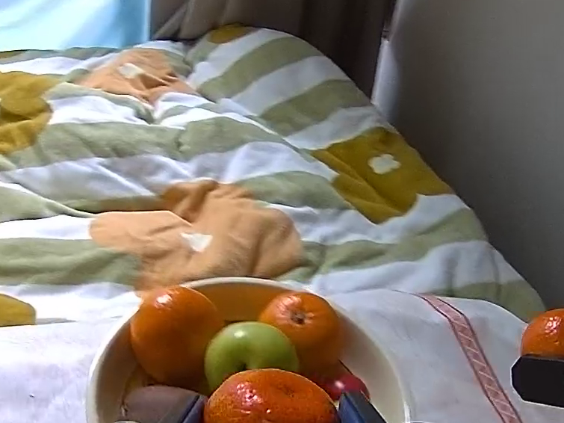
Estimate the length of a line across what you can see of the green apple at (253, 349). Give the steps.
True span ≈ 5.0 cm
Edge pixels: (204, 360), (290, 342)
Span in pixels = √((290 - 204)² + (360 - 342)²) = 88 px
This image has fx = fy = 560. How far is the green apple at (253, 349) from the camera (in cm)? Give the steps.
Depth = focal length · true span / span in pixels = 560 · 5.0 / 88 = 31.8 cm
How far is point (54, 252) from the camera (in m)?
0.670
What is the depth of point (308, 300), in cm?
36.7
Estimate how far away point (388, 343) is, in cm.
42.7
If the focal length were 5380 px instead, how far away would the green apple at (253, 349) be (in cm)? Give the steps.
Depth = focal length · true span / span in pixels = 5380 · 5.0 / 88 = 305.7 cm
